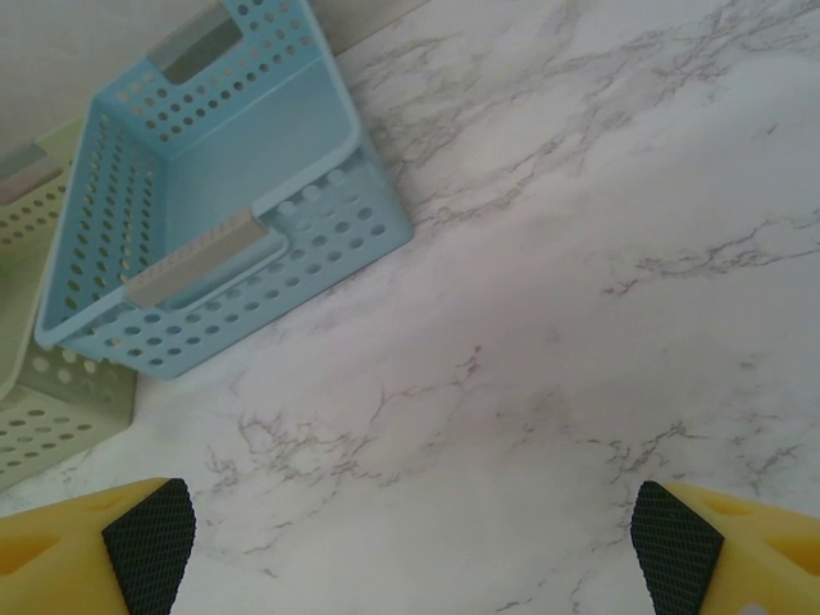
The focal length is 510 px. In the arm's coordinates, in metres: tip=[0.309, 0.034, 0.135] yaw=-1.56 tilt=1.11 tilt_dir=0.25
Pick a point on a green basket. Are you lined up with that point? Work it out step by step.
Green basket: pixel (64, 402)
Going straight down, the gripper lands at: (557, 578)
Offset right in the picture: about -0.254 m
Offset up in the picture: about 0.095 m
Picture right, in the arm's axes = (cos(yaw), sin(yaw)) = (cos(-1.56), sin(-1.56)) = (0.011, -1.000)
Picture up, in the arm's axes = (-sin(yaw), cos(yaw)) = (1.000, 0.011)
Move = offset right * picture right + offset up * picture up = -0.254 * (0.011, -1.000) + 0.095 * (1.000, 0.011) = (0.092, 0.255) m
New position = tip + move = (0.309, 0.034) + (0.092, 0.255) = (0.401, 0.289) m
Distance to move = sqrt(0.092^2 + 0.255^2) = 0.271 m
Lined up (within 0.02 m)? 0.271 >= 0.02, so no
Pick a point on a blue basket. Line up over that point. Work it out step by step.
Blue basket: pixel (232, 192)
Going straight down, the gripper lands at: (557, 578)
Offset right in the picture: about -0.221 m
Offset up in the picture: about 0.294 m
Picture right, in the arm's axes = (cos(yaw), sin(yaw)) = (cos(-1.56), sin(-1.56)) = (0.011, -1.000)
Picture up, in the arm's axes = (-sin(yaw), cos(yaw)) = (1.000, 0.011)
Move = offset right * picture right + offset up * picture up = -0.221 * (0.011, -1.000) + 0.294 * (1.000, 0.011) = (0.292, 0.224) m
New position = tip + move = (0.309, 0.034) + (0.292, 0.224) = (0.601, 0.258) m
Distance to move = sqrt(0.292^2 + 0.224^2) = 0.368 m
Lined up to begin with (within 0.02 m)? 0.368 >= 0.02, so no
